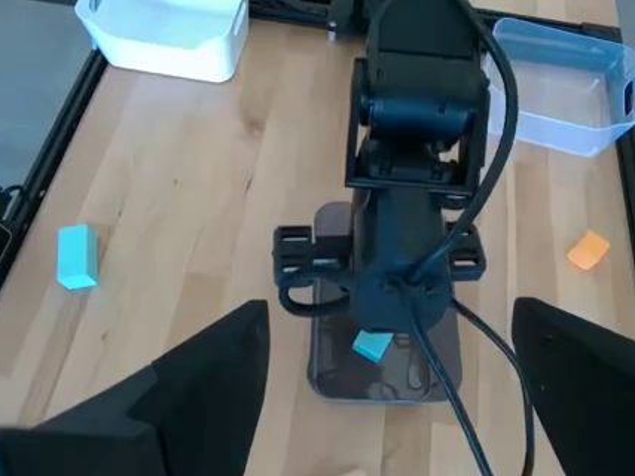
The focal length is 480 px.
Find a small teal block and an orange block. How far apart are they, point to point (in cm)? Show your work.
Small teal block: at (76, 268), depth ≈ 50.7 cm
Orange block: at (592, 246), depth ≈ 56.6 cm
Gap in the image plane ≈ 57.8 cm
Depth gap = 56.6 − 50.7 = 5.9 cm
Total distance = √(gap in the image plane² + depth gap²) = √(57.8² + 5.9²) = 58.1 cm
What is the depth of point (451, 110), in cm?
27.0
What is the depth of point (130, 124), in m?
0.631
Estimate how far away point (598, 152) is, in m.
0.652
